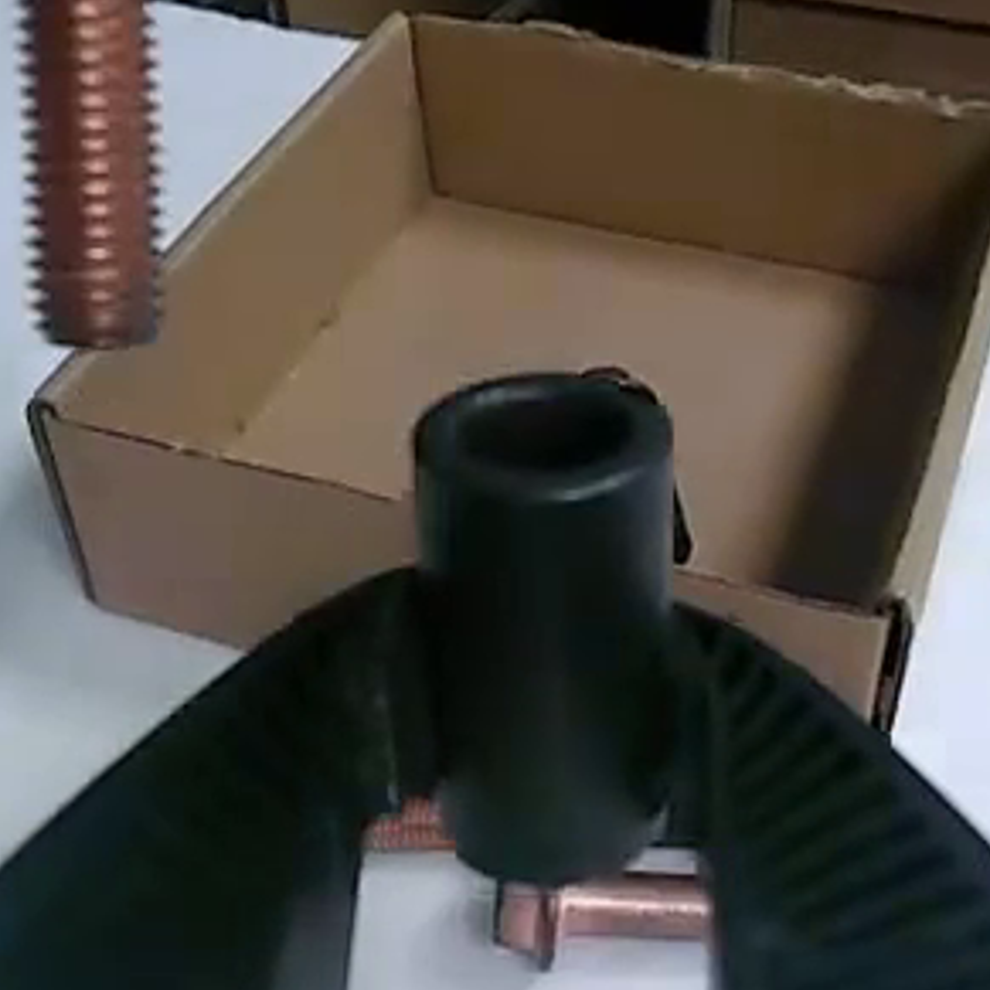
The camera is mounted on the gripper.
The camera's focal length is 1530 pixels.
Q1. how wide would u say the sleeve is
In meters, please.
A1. 0.021m

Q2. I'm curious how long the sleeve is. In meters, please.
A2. 0.044m

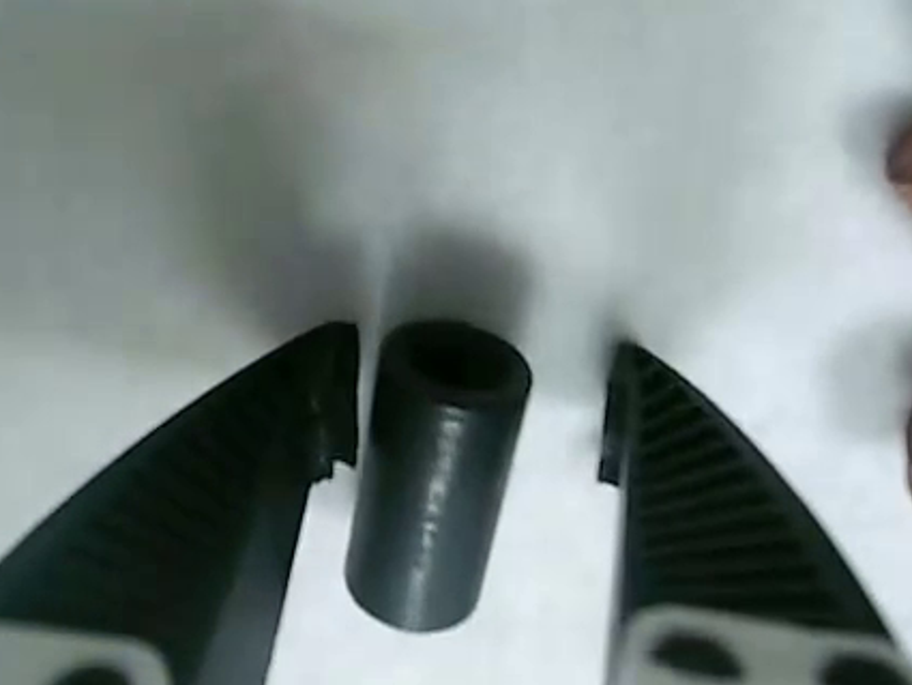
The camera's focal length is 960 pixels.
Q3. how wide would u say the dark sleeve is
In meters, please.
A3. 0.019m

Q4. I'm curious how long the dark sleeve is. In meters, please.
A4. 0.043m

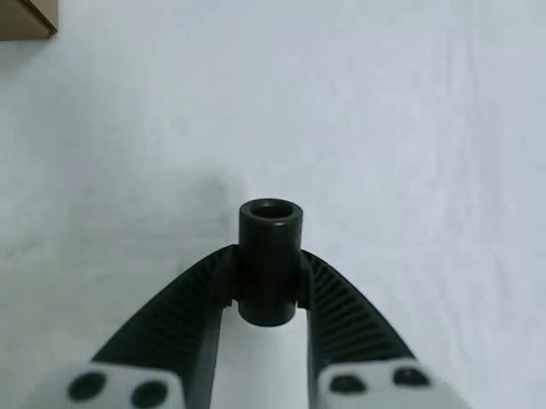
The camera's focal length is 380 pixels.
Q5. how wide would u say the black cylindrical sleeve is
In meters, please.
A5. 0.022m

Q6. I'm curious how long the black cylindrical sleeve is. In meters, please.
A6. 0.043m

